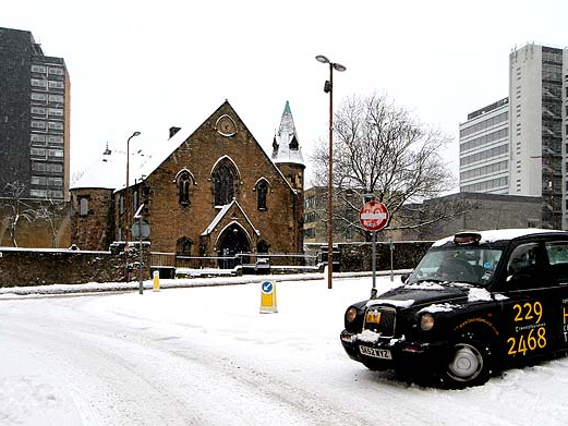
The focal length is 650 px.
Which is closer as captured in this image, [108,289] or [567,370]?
[567,370]

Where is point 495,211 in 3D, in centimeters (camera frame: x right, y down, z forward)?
(2543, -13, 7757)

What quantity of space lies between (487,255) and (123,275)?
28.5 metres

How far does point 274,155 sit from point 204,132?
896cm

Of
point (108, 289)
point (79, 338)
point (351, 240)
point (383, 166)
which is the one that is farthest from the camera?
point (351, 240)

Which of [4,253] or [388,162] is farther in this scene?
[388,162]

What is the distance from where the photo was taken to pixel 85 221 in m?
54.7

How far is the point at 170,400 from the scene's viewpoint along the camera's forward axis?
283 inches

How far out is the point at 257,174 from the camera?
5126 cm

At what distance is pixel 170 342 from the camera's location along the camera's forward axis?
38.0 feet

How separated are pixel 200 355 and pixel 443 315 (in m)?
4.34

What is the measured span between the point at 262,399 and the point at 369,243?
1254 inches

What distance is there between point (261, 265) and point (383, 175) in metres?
11.8

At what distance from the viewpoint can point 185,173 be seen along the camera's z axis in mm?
48417

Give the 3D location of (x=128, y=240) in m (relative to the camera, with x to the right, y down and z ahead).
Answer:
(-11.80, 2.06, 49.90)

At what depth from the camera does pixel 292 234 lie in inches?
2043

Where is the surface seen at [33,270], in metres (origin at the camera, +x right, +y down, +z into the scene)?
(-11.92, 2.75, 31.48)

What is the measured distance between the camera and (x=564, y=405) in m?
6.46

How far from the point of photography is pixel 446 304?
292 inches

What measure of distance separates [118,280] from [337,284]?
1424 cm

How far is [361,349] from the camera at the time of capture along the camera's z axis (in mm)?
7710

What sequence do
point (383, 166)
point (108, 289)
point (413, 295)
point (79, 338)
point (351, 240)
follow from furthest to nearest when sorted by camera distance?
point (351, 240) → point (383, 166) → point (108, 289) → point (79, 338) → point (413, 295)

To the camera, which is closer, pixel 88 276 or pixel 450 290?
pixel 450 290
